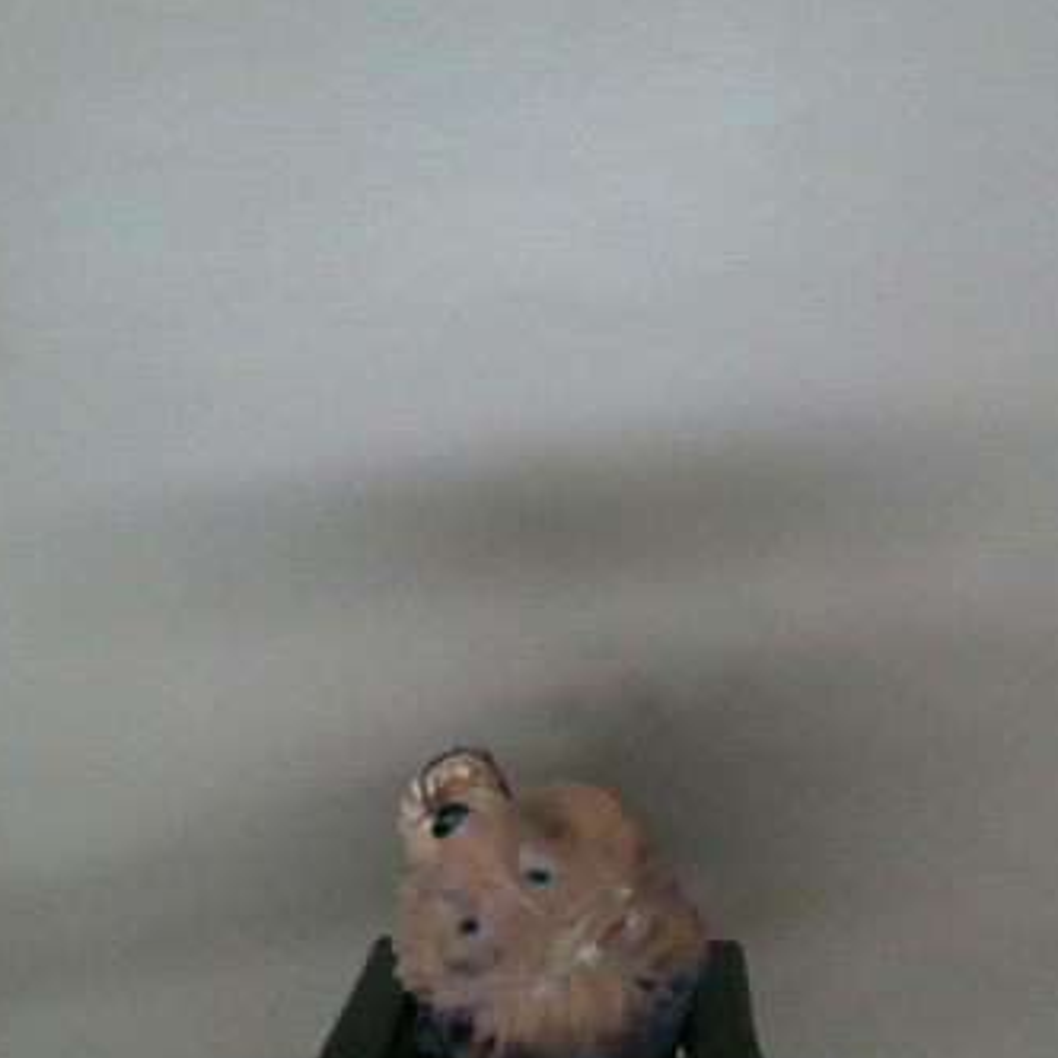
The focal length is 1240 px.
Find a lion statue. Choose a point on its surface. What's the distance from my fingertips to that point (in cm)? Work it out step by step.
Where the fingertips would meet: pixel (553, 1013), depth ≈ 16.4 cm
Lion statue: pixel (546, 957), depth ≈ 12.6 cm
Ahead = object depth - fingertip depth = 12.6 - 16.4 = -3.8 cm
Right of the fingertips ≈ 0.2 cm
Down from the fingertips ≈ -2.0 cm
Distance = sqrt(ahead^2 + right^2 + down^2) = sqrt((-3.8)^2 + 0.2^2 + (-2.0)^2) = 4.3 cm
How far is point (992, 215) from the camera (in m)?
0.274
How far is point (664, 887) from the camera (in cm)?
13.8
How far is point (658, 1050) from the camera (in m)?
0.130
